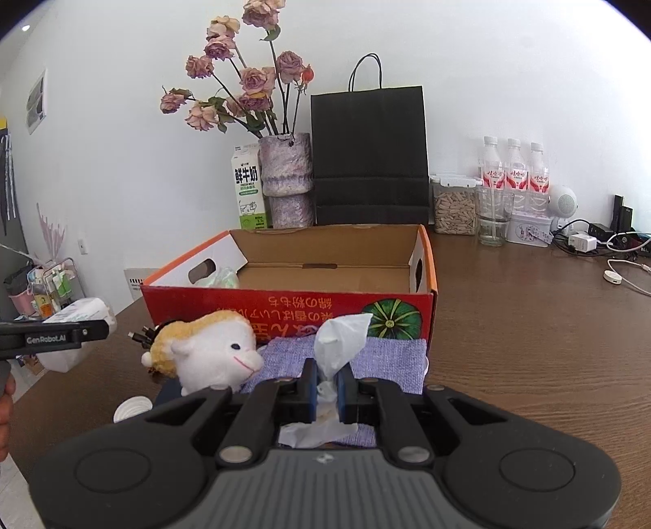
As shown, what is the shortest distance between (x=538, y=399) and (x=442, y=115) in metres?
0.658

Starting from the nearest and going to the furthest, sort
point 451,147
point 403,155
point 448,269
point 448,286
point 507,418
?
1. point 507,418
2. point 448,286
3. point 448,269
4. point 403,155
5. point 451,147

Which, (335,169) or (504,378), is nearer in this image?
(504,378)

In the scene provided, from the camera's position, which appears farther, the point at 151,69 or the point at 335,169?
the point at 151,69

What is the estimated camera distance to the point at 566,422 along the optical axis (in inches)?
6.79

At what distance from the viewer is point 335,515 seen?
3.9cm

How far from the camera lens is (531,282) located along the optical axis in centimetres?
39.2

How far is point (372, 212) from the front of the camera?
0.651 meters

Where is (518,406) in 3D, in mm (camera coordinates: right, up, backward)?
(159, -94, -202)

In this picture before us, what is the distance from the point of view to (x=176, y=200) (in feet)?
3.032

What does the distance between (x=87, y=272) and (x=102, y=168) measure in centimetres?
65.2

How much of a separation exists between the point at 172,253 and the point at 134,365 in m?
0.854

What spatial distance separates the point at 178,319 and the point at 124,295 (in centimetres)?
124.8

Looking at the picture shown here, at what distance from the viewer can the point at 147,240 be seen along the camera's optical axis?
1.049 meters

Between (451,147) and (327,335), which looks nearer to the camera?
(327,335)

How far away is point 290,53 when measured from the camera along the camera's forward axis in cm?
47.7

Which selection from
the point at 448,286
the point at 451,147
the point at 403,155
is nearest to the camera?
the point at 448,286

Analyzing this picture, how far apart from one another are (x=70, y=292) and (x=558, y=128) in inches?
84.13

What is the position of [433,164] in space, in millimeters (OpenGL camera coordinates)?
(262, 317, -660)

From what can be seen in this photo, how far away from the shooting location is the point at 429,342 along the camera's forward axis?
265 mm

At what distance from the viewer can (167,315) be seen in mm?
329

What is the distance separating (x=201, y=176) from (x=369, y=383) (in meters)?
0.953

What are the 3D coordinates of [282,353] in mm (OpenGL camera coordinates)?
(-39, -54, -266)
